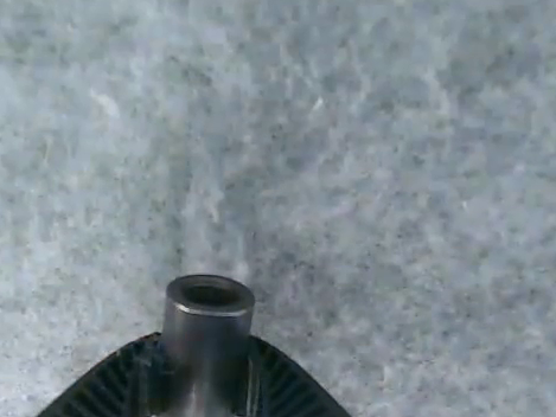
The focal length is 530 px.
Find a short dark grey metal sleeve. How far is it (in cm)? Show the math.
Position in the image: (208, 307)
Edge pixels: (169, 360), (242, 368)
Apparent span = √((242 − 169)² + (368 − 360)²) = 73 px
Physical span ≈ 1.6 cm
Depth = focal length × physical span ÷ apparent span = 530 × 1.6 ÷ 73 = 11.6 cm
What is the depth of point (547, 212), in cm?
12.6
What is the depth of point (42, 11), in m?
0.12
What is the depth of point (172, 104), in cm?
12.4
